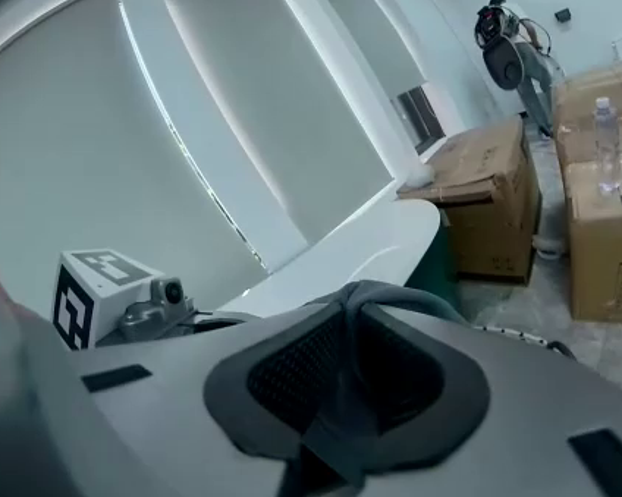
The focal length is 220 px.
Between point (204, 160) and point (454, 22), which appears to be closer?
point (204, 160)

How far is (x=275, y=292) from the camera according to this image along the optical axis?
946mm

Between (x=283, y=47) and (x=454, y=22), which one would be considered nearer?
(x=283, y=47)

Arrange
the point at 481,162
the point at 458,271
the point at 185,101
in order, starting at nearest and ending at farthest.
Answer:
the point at 481,162, the point at 185,101, the point at 458,271

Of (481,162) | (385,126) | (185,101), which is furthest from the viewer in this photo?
(385,126)

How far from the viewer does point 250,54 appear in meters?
0.937

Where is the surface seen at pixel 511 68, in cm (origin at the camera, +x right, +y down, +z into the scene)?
(140.0, -123.8, 83.1)

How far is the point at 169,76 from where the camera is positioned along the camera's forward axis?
2.388 ft

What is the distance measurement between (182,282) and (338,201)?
35.35 inches

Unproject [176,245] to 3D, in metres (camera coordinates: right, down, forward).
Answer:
(-0.623, 0.006, 1.003)

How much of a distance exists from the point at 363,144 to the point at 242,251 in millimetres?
955

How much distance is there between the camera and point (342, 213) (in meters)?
1.269

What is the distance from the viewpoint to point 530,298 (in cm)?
62.2

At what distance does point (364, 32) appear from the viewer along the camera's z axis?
1054 mm

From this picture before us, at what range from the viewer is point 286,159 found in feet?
3.615

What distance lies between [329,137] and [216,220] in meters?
0.766

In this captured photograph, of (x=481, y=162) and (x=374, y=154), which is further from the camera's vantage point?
(x=374, y=154)

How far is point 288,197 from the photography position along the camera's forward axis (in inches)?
44.47

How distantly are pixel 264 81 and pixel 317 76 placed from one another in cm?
34.3

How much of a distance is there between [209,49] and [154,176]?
71.3 centimetres

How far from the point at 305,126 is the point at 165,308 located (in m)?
1.191

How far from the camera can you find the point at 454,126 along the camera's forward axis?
1479 mm

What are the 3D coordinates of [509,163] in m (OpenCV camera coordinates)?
(0.649, -0.254, 0.511)
